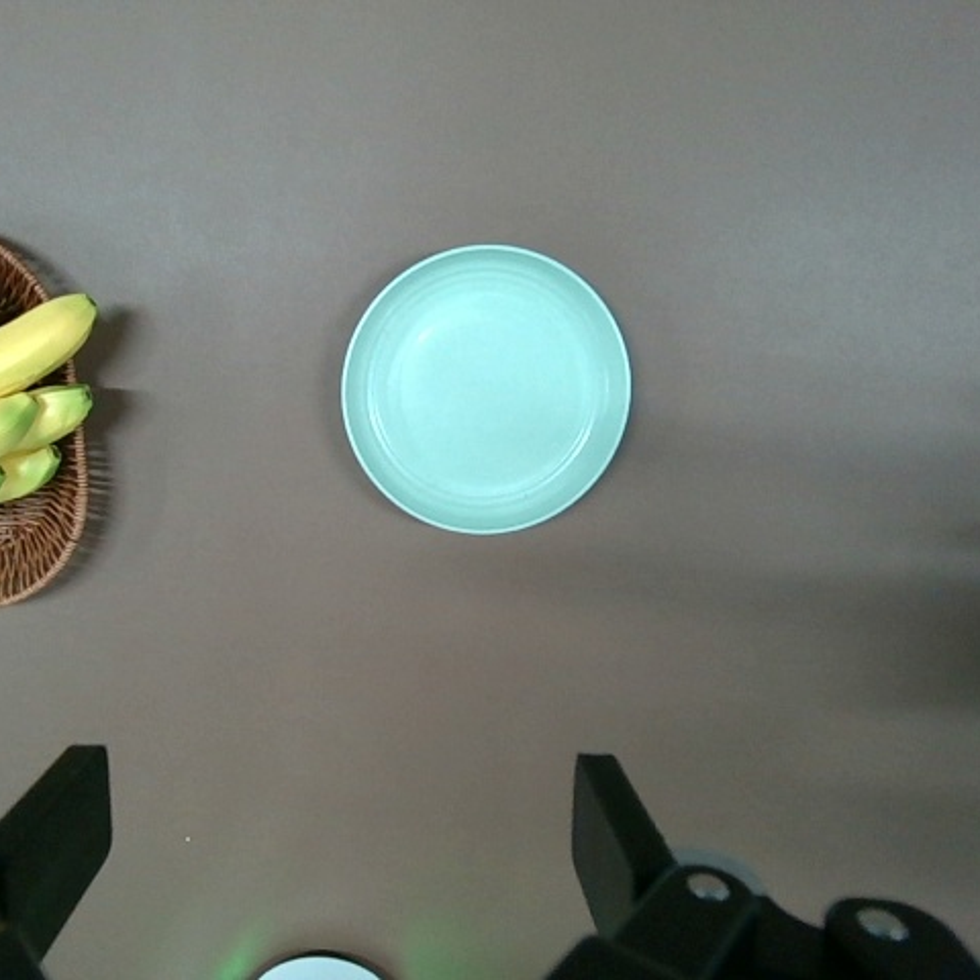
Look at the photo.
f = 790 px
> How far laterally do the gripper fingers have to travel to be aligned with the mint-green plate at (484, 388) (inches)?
3.0 to the right
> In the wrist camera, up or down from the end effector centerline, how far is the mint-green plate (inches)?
4.1 up
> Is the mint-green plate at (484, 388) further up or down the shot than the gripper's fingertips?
up
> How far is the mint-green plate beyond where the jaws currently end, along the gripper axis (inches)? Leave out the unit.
16.4
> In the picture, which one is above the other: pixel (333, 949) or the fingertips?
the fingertips
